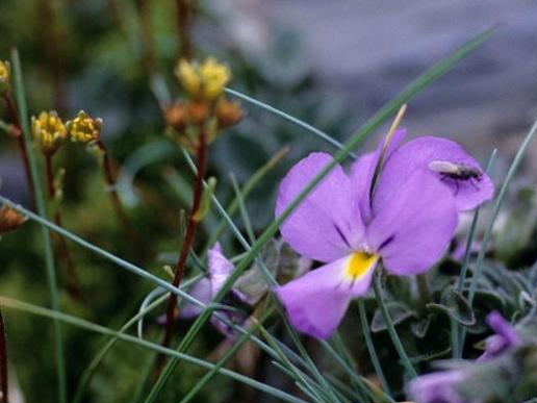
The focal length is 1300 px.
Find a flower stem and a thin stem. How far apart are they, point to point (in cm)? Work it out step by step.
Flower stem: at (187, 237), depth ~ 15.8 cm
Thin stem: at (46, 243), depth ~ 16.9 cm
Difference in the image plane ~ 2.0 cm
Depth difference = 16.9 - 15.8 = 1.1 cm
Distance = sqrt(difference in the image plane**2 + depth difference**2) = sqrt(2.0**2 + 1.1**2) = 2.3 cm
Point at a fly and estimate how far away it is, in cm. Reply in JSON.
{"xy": [455, 171], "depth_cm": 16.1}
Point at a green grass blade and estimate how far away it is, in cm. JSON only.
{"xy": [300, 198], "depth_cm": 15.0}
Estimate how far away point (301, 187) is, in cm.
16.0
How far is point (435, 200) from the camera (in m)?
0.15
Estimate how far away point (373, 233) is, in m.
0.16
